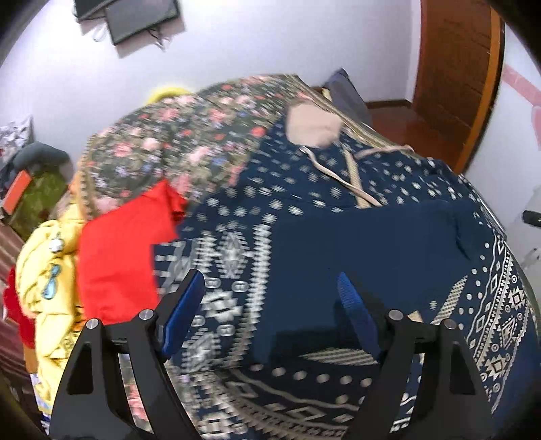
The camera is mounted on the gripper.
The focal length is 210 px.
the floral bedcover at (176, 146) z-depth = 17 inches
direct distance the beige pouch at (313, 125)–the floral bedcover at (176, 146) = 12 inches
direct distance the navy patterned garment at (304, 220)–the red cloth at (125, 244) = 11 inches
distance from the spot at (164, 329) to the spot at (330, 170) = 9 inches
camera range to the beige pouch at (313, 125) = 14 inches
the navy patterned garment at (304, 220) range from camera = 9 inches
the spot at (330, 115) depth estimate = 15 inches
